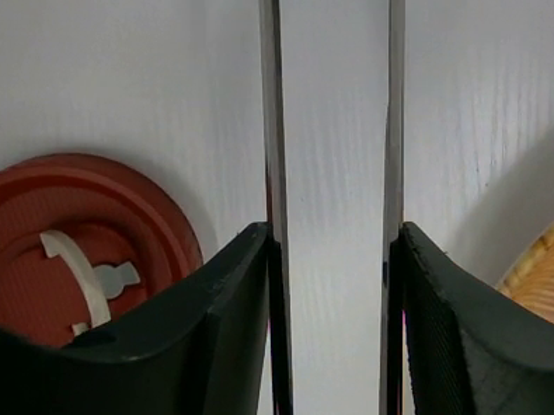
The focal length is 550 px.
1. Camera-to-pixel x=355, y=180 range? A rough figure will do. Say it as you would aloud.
Twenty-five centimetres
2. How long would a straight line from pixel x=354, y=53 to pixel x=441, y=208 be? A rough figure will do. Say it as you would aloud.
Eight centimetres
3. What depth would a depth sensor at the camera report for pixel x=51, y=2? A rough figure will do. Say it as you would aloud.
Twenty-four centimetres
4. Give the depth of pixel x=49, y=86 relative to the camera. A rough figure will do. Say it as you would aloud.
Twenty-four centimetres
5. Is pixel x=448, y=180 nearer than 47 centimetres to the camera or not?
Yes
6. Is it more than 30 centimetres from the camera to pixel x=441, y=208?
No
